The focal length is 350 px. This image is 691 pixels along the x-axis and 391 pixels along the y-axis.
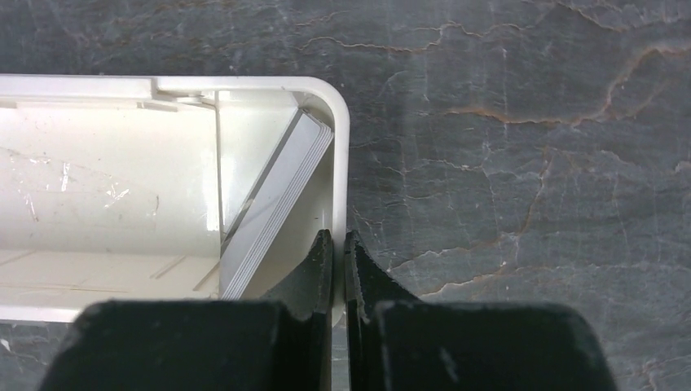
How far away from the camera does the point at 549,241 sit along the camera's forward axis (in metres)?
0.192

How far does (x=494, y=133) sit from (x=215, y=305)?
17.9 centimetres

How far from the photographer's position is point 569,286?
19.6 cm

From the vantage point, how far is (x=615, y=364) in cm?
20.4

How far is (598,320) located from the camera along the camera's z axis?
0.199 meters

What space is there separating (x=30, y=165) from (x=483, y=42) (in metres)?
0.251

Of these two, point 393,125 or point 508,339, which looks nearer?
point 508,339

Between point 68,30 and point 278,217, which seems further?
point 68,30

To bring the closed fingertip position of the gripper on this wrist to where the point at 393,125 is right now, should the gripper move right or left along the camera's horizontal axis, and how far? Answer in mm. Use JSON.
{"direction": "right", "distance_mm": 28}

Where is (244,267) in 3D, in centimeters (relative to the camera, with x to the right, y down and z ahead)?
(-4.6, 3.2, 16.1)

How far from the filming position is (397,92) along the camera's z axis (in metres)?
0.181

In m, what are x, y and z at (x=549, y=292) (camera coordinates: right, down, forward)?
(0.116, 0.054, 0.197)

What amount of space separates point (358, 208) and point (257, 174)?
0.192ft

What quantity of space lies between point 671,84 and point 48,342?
0.378m

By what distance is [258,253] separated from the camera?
0.159 meters

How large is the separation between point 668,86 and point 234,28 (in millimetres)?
220

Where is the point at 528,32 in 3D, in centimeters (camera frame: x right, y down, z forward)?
(9.1, -8.1, 17.3)

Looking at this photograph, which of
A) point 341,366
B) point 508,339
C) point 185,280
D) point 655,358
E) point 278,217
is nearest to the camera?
point 508,339

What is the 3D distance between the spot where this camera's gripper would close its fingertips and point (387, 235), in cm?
5.2

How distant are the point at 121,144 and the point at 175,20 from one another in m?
0.072

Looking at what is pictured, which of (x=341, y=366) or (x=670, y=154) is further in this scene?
(x=670, y=154)

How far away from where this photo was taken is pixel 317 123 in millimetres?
156

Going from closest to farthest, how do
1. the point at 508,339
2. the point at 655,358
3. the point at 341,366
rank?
1. the point at 508,339
2. the point at 341,366
3. the point at 655,358

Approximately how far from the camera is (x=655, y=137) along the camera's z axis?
18.0cm

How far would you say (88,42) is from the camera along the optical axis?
0.598ft

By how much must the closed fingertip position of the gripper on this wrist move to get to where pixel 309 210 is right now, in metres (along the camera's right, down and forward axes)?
(-0.016, -0.010, 0.029)

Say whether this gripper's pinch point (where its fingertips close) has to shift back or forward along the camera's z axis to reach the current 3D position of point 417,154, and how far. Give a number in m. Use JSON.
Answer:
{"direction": "forward", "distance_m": 0.036}
